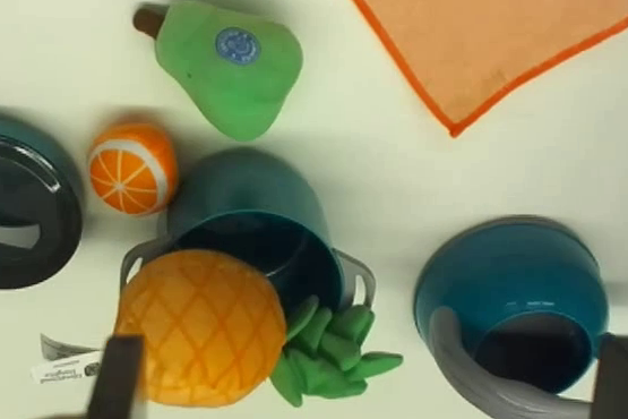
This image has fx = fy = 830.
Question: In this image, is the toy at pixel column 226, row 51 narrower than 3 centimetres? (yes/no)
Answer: no

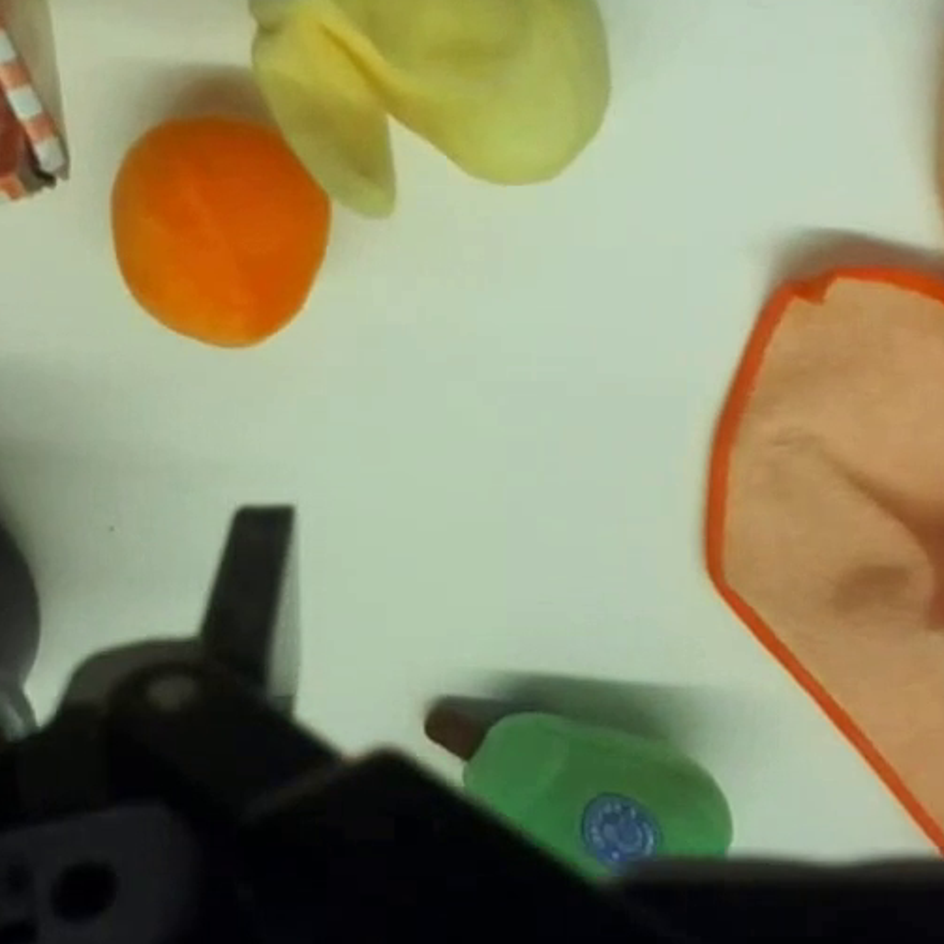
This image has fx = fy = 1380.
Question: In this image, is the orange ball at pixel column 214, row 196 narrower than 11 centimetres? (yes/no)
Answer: yes

